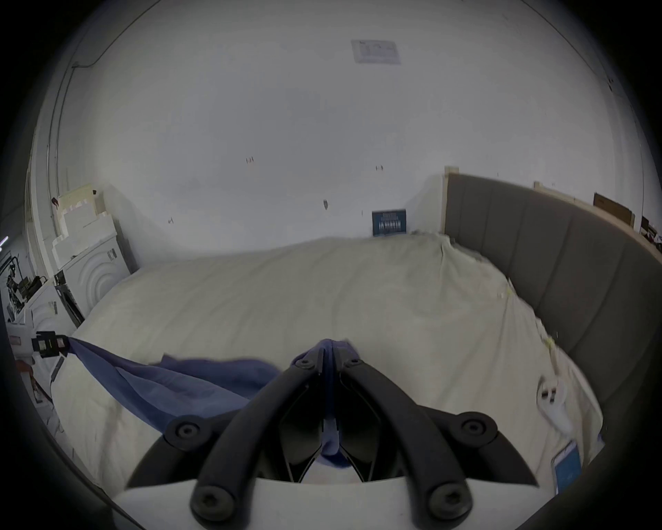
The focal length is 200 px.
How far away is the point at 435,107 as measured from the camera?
26.01 inches

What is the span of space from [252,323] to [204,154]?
3.026ft

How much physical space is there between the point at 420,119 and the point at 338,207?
60.7cm

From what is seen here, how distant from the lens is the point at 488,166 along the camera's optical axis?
2.509 feet

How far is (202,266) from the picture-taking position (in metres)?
0.87

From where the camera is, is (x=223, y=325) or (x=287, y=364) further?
(x=223, y=325)

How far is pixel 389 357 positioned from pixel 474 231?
0.57m

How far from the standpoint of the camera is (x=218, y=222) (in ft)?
3.13

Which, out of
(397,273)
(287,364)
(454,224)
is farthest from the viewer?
(454,224)

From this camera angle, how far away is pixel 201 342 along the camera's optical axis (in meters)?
0.41

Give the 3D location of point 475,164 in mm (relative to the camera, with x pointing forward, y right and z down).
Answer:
(772, 774, -545)

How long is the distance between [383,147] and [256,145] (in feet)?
1.97

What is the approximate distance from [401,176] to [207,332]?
3.257 ft

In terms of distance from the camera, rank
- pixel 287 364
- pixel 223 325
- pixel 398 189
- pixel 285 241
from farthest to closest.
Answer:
pixel 285 241 → pixel 398 189 → pixel 223 325 → pixel 287 364

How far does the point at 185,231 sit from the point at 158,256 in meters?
0.40

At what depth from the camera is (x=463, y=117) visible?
0.66m

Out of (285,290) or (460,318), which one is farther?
(285,290)

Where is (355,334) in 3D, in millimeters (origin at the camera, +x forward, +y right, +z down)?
(405, 52, 149)

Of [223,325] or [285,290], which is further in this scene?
[285,290]

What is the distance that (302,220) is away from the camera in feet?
3.12

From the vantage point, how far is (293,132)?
29.81 inches

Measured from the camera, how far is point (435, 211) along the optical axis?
0.91 meters

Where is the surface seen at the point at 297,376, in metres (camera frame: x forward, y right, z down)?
(0.074, -0.015, 0.047)
